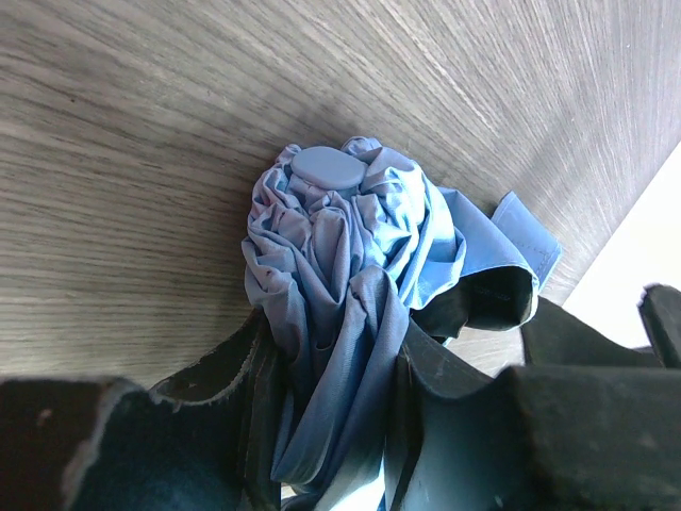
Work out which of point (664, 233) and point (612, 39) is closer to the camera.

point (612, 39)

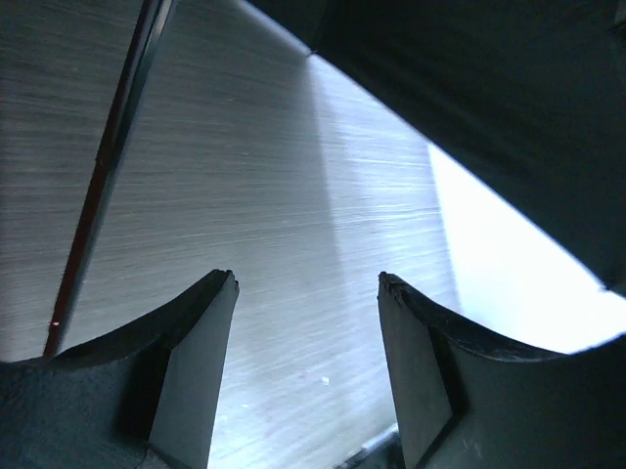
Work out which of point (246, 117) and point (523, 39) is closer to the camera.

point (523, 39)

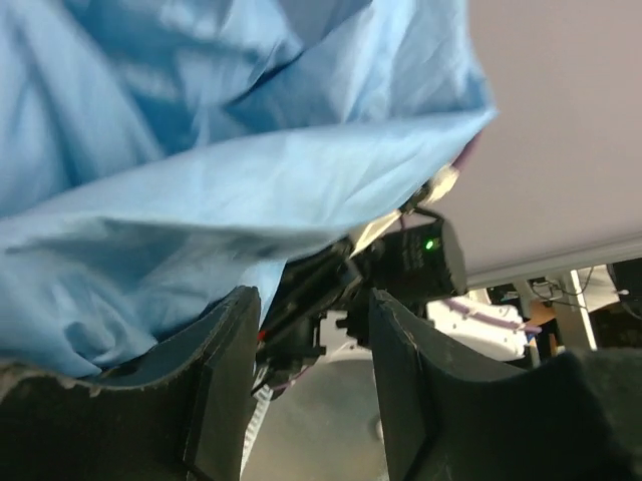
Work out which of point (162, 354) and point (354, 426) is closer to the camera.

point (162, 354)

